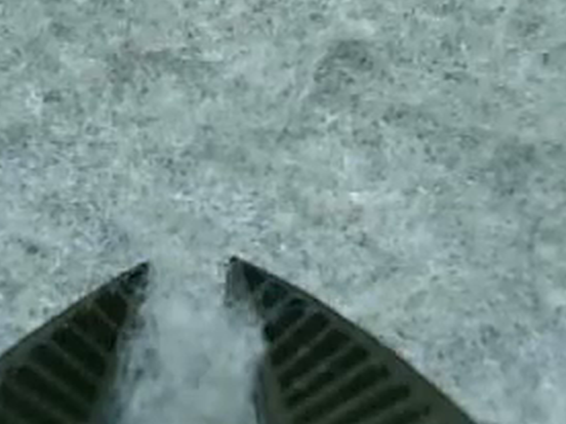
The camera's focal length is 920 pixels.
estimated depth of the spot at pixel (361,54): 13.6 cm.
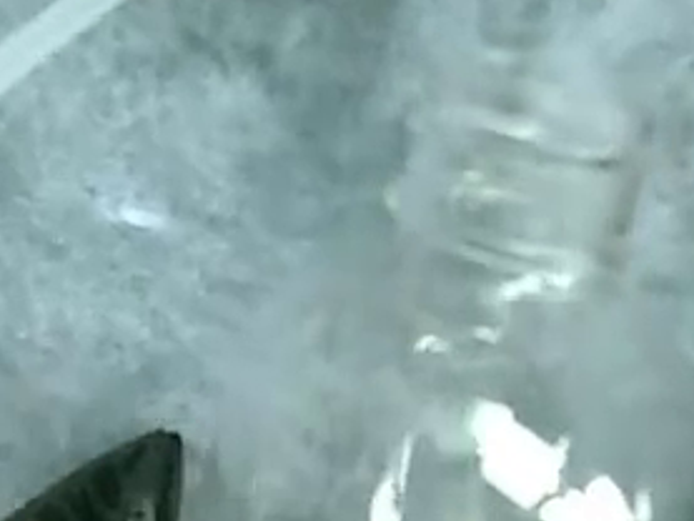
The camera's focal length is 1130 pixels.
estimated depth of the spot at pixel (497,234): 11.1 cm.
